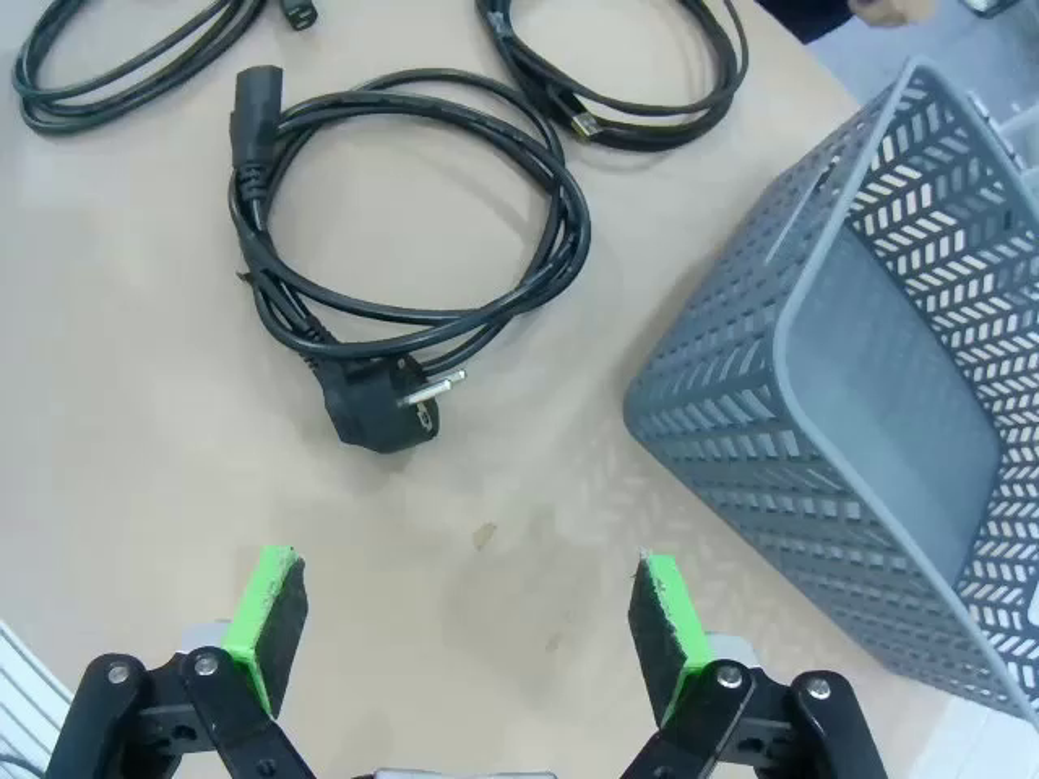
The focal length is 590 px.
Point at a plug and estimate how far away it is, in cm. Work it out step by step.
Location: (380, 404)
Edge pixels: (387, 358), (392, 452)
Apparent size = sqrt((392 - 387)^2 + (452 - 358)^2) = 94 px
True size: about 3.6 cm
Depth = focal length * true size / apparent size = 590 * 3.6 / 94 = 22.6 cm
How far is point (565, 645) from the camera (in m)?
0.252
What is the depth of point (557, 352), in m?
0.267
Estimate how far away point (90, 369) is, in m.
0.213
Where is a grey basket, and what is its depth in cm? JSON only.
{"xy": [838, 390], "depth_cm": 30.5}
